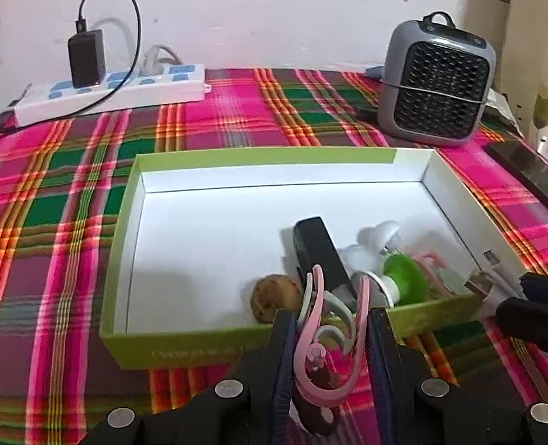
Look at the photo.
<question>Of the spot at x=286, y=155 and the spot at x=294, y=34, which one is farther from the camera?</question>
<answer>spot at x=294, y=34</answer>
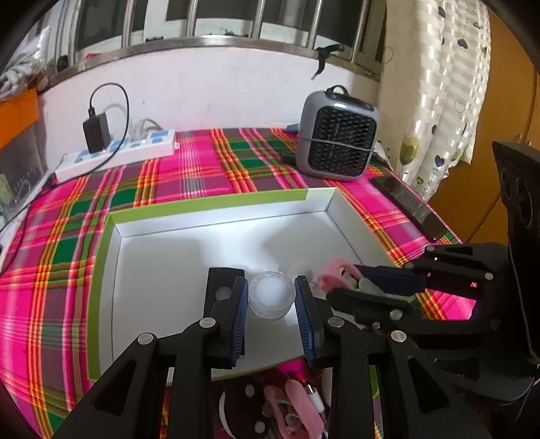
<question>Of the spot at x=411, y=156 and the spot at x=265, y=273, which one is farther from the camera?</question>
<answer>spot at x=411, y=156</answer>
